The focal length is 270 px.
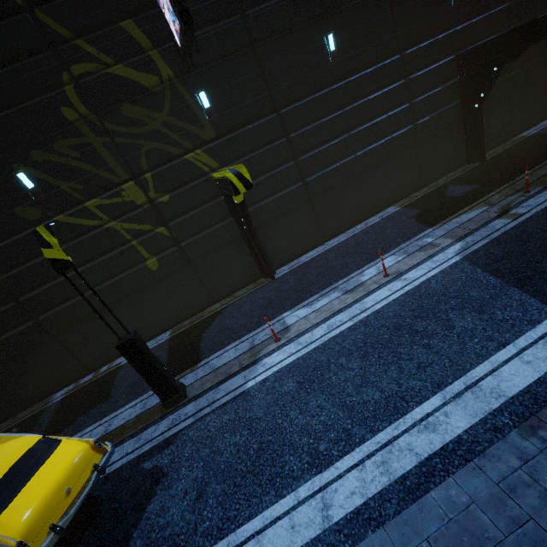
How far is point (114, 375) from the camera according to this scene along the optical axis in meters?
10.7

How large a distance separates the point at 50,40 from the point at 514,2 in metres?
18.7

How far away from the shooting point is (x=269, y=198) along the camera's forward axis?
11695 millimetres

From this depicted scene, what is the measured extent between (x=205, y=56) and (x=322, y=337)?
10.1 meters

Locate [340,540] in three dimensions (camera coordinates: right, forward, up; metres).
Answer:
(0.98, 4.00, -3.91)

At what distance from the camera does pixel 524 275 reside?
263 inches

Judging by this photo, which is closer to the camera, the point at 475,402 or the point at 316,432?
the point at 475,402

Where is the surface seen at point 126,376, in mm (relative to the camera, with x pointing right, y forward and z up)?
(-5568, 10328, -3889)

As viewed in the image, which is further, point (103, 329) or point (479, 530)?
point (103, 329)

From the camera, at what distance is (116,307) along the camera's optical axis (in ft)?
37.1

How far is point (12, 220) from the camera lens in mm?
9391

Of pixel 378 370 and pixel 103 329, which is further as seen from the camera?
pixel 103 329

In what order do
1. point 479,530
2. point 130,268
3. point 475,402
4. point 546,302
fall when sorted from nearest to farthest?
1. point 479,530
2. point 475,402
3. point 546,302
4. point 130,268

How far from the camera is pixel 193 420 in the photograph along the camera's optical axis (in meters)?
7.10

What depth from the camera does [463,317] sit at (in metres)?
6.38

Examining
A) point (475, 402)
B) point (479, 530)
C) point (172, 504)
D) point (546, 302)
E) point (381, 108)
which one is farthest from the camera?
point (381, 108)

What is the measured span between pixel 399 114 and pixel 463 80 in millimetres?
3334

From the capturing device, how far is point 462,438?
4.44 metres

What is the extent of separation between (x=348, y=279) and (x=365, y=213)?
535 cm

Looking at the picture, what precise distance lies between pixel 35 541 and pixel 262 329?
254 inches

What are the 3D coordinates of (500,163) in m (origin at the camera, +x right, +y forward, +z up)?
(10.48, 12.63, 5.07)

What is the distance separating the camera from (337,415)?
18.5ft

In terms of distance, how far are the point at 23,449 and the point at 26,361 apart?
23.7 ft
